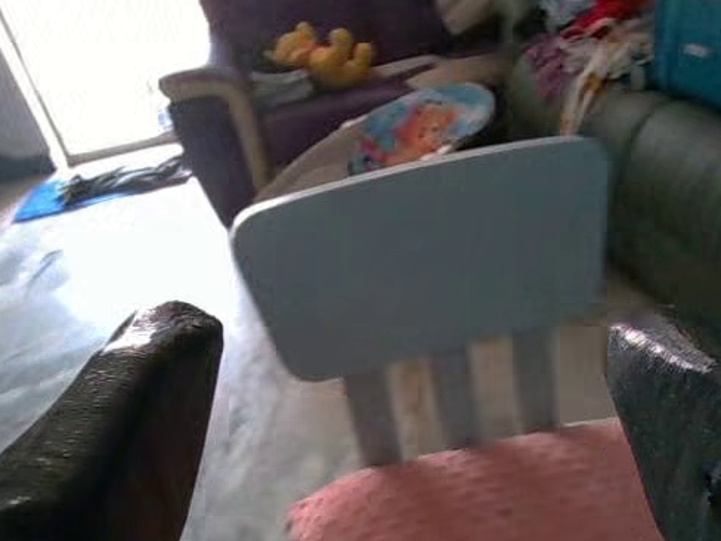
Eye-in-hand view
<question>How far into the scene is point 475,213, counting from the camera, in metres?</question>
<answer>Its depth is about 0.54 metres.</answer>
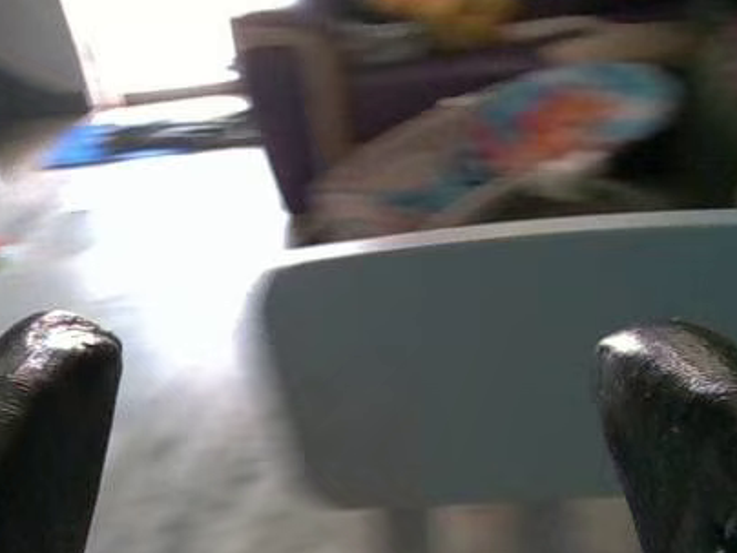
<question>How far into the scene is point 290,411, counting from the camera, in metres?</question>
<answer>Its depth is about 0.45 metres.</answer>
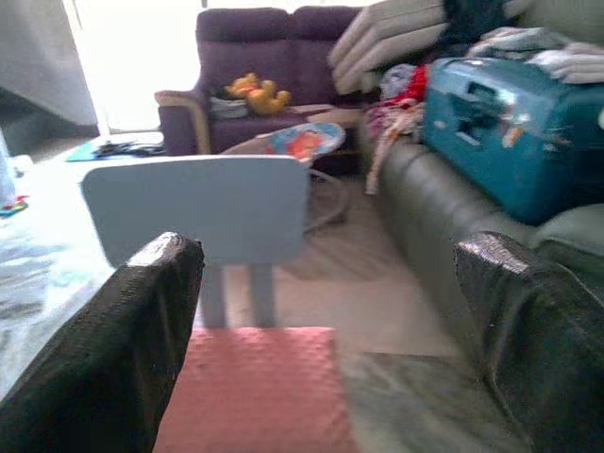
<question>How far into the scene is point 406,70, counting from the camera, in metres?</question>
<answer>Its depth is about 1.47 metres.</answer>
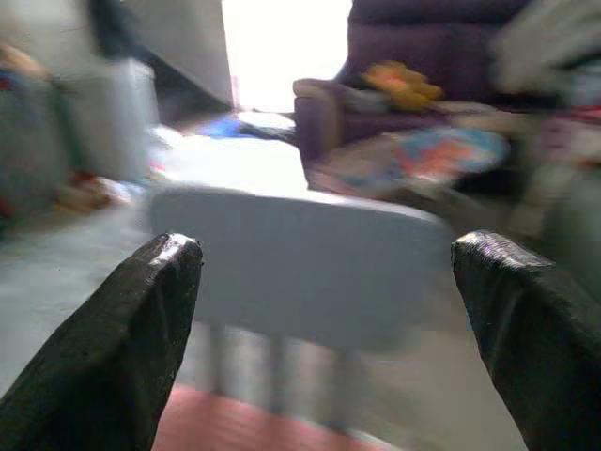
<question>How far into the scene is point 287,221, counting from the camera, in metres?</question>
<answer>Its depth is about 0.42 metres.</answer>
